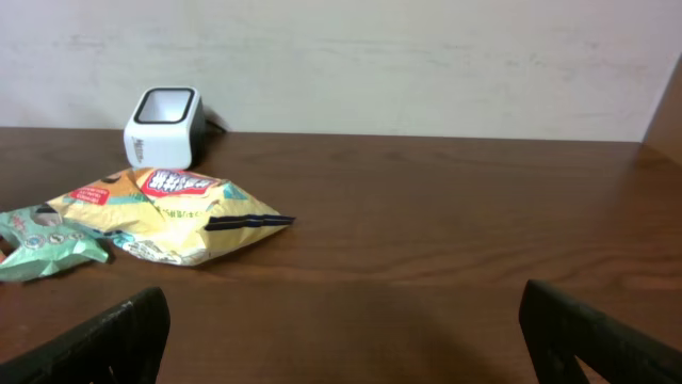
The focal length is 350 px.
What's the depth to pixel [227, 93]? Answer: about 58.0 cm
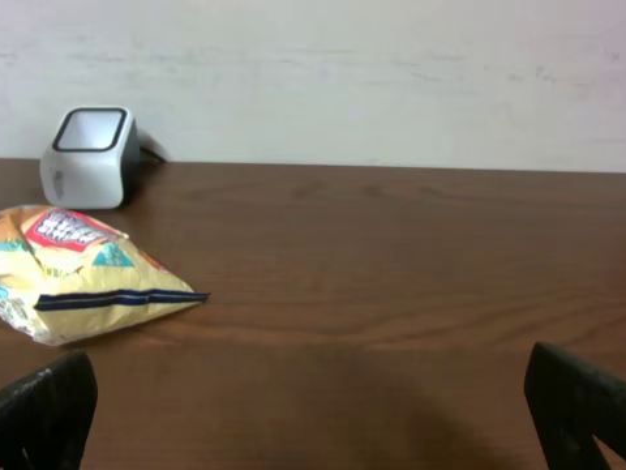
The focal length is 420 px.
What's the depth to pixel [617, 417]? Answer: about 7.0 cm
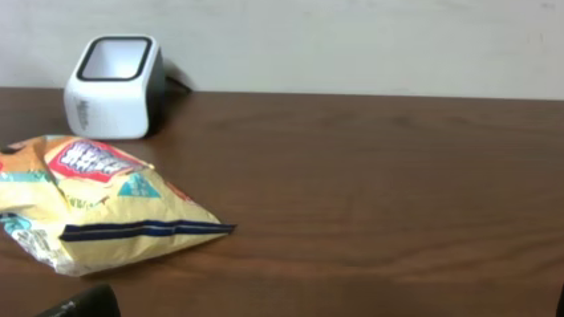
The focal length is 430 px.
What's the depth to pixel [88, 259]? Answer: about 30.7 cm
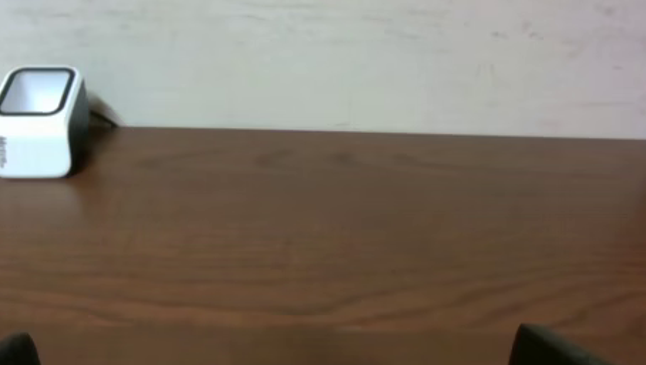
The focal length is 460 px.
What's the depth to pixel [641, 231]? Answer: about 46.7 cm
